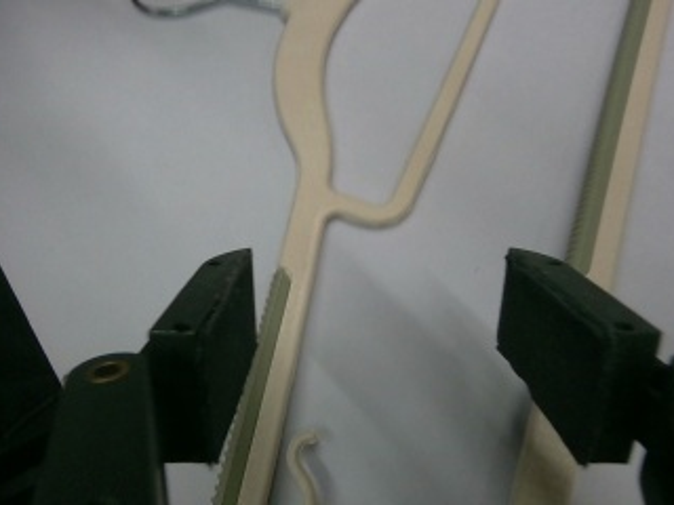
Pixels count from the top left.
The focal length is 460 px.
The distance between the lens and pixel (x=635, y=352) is 6 centimetres.
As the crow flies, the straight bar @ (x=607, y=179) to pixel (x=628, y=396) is 9 centimetres.
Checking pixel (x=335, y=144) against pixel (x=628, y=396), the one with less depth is pixel (x=628, y=396).
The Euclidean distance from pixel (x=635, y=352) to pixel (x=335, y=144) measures 11 centimetres.
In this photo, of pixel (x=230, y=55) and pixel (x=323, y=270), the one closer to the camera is pixel (x=323, y=270).
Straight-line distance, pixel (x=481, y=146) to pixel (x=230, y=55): 10 centimetres.
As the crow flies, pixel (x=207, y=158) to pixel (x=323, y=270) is 6 centimetres.
